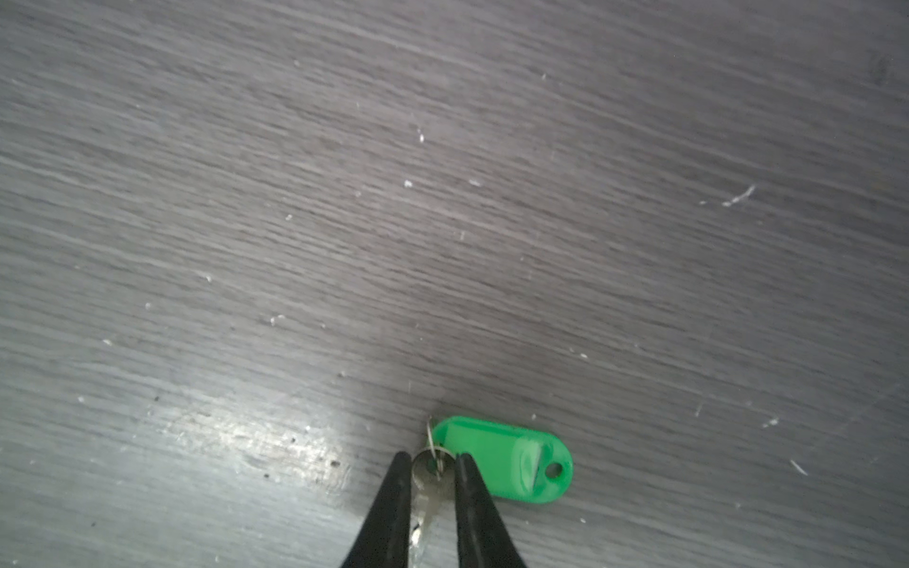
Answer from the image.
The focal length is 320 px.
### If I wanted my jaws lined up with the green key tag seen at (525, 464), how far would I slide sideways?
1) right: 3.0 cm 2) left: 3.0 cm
1

